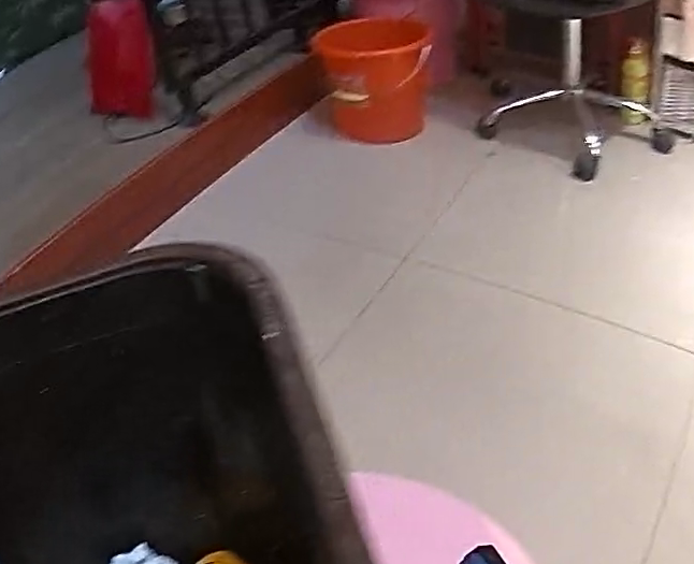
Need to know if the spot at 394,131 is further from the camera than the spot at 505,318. yes
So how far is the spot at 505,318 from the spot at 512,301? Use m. In the real scene, the spot at 505,318 and the spot at 512,301 are separated by 0.05 m, point to point.
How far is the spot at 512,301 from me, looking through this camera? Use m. The image puts the spot at 512,301 at a depth of 1.15 m.
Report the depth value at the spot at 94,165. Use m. The camera is separated from the spot at 94,165 by 1.46 m.
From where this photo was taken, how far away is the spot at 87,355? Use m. The distance between the lens and the spot at 87,355 is 0.34 m.
